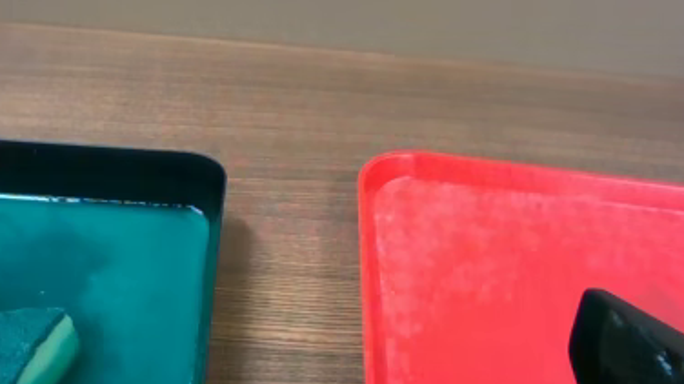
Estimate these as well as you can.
In the end effector's own frame, reaching the sponge at (33, 343) takes a move of 102 mm left, 120 mm down and 106 mm forward.
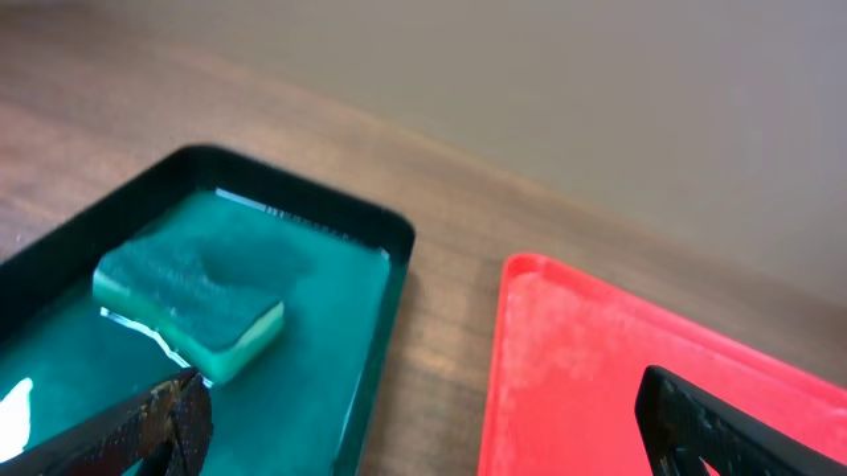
In the end effector's own frame, reaching the dark green tray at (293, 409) takes a move of 70 mm left, 111 mm down and 96 mm forward.
